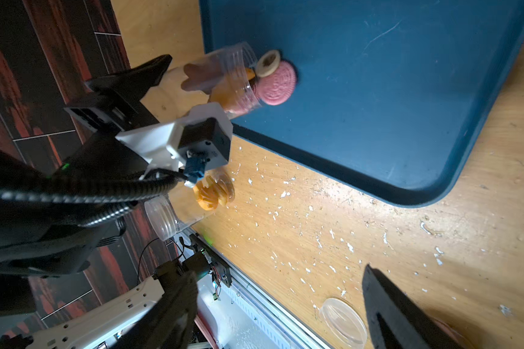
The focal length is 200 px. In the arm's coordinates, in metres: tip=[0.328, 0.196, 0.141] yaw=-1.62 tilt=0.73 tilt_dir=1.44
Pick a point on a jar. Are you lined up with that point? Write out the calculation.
Jar: pixel (222, 77)
Where the gripper would land, going straight down: (376, 180)
Error right in the image ~ -0.126 m
Error up in the image ~ 0.080 m
Image right, in the arm's axes = (cos(yaw), sin(yaw)) = (cos(-1.62), sin(-1.62)) = (-0.049, -0.999)
Image up, in the arm's axes = (-sin(yaw), cos(yaw)) = (0.999, -0.049)
Move = error right * image right + error up * image up = -0.126 * (-0.049, -0.999) + 0.080 * (0.999, -0.049) = (0.086, 0.122) m
Goal = tip + move = (0.328, 0.196) + (0.086, 0.122) = (0.414, 0.318) m
Length of the move = sqrt(0.086**2 + 0.122**2) = 0.149 m
Lined up (within 0.02 m)? 0.149 >= 0.02, so no
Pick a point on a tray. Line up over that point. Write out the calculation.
Tray: pixel (392, 80)
Where the gripper would land, going straight down: (376, 180)
Error right in the image ~ -0.003 m
Error up in the image ~ 0.079 m
Image right, in the arm's axes = (cos(yaw), sin(yaw)) = (cos(-1.62), sin(-1.62)) = (-0.049, -0.999)
Image up, in the arm's axes = (-sin(yaw), cos(yaw)) = (0.999, -0.049)
Move = error right * image right + error up * image up = -0.003 * (-0.049, -0.999) + 0.079 * (0.999, -0.049) = (0.079, -0.001) m
Goal = tip + move = (0.328, 0.196) + (0.079, -0.001) = (0.407, 0.195) m
Length of the move = sqrt(0.079**2 + (-0.001)**2) = 0.079 m
Lined up before moving (within 0.02 m)? 0.079 >= 0.02, so no
